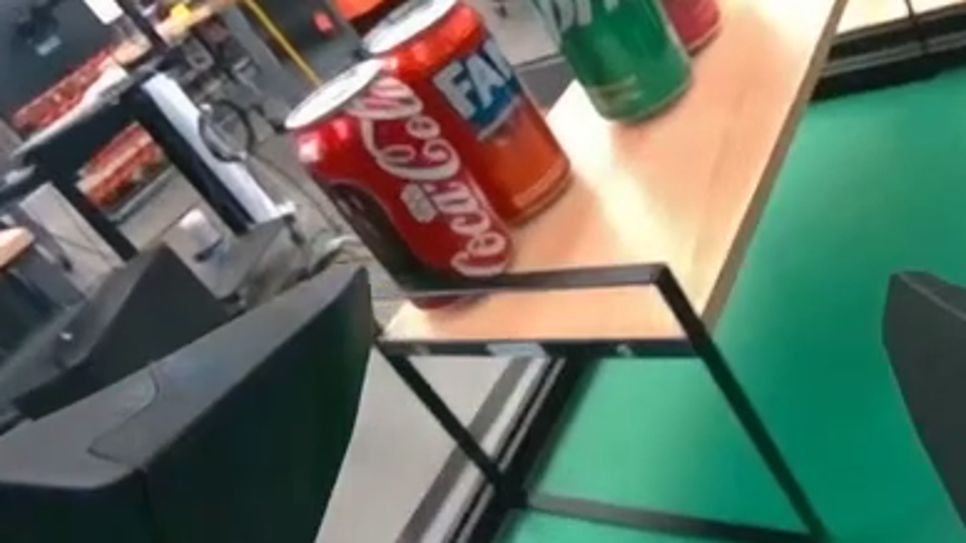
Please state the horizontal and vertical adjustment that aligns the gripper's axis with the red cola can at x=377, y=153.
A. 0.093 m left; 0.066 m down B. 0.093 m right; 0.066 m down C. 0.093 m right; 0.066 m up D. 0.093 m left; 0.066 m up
A.

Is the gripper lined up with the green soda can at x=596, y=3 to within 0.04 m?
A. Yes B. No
A.

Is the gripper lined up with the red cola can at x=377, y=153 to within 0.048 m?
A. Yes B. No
B.

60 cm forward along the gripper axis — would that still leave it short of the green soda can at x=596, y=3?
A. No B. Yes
A.

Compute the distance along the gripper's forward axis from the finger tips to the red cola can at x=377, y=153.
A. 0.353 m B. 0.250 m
B.

